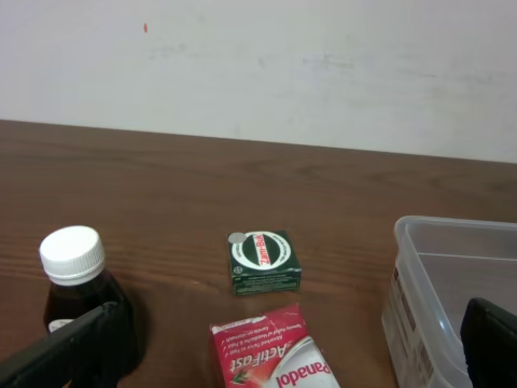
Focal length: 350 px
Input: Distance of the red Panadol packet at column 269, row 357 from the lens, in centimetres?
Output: 23.3cm
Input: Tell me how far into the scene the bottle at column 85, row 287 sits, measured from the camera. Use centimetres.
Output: 20.1cm
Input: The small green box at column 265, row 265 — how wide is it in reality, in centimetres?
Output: 6.2cm
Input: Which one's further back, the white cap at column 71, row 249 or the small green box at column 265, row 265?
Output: the small green box
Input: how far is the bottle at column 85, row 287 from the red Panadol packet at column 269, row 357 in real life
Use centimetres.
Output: 12.3cm
